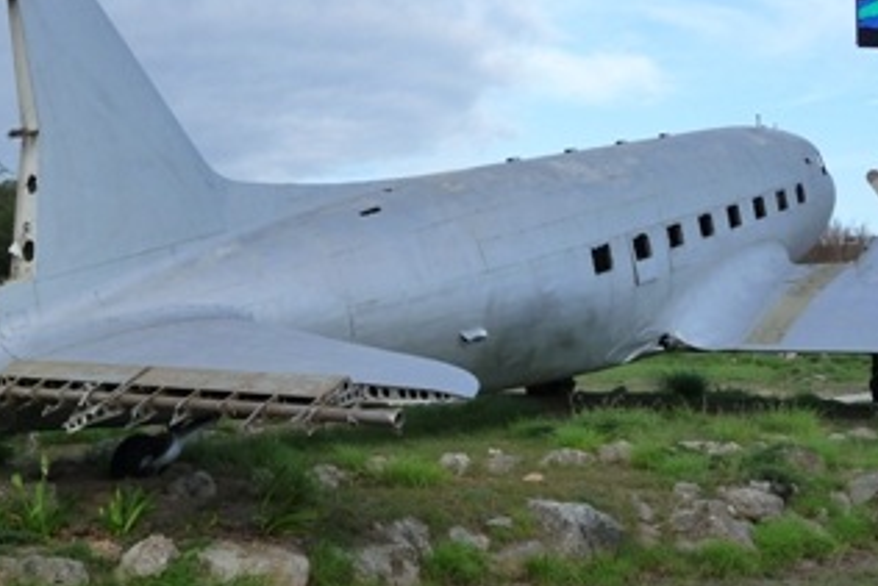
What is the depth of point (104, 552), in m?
9.148
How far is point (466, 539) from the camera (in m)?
9.879
